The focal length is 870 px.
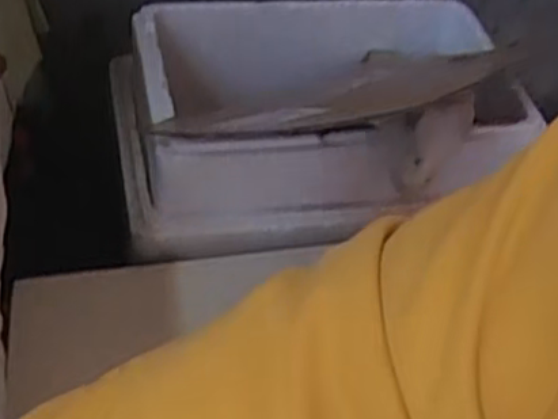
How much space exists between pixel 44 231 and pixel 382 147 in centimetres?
34.3

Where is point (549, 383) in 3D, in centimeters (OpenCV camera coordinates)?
(8.3, 5.3, 26.2)

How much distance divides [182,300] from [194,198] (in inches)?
4.35

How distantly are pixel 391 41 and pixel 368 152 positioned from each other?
27.9cm

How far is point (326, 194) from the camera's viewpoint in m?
0.907

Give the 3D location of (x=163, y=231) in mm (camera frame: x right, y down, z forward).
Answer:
(-115, 22, 875)

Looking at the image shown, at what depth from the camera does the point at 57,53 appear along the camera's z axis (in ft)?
3.384

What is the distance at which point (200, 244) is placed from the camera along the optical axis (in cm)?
87.9

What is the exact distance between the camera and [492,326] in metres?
0.270

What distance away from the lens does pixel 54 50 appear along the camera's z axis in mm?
1027

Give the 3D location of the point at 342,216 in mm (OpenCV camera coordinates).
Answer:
(68, 7, 917)

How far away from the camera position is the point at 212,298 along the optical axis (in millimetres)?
907

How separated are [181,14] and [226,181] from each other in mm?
236

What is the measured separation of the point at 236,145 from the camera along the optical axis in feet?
2.783

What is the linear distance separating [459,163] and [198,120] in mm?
287

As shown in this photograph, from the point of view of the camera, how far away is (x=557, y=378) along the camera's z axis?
0.260 meters

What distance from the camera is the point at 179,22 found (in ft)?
3.322

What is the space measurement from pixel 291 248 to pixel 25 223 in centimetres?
27.3
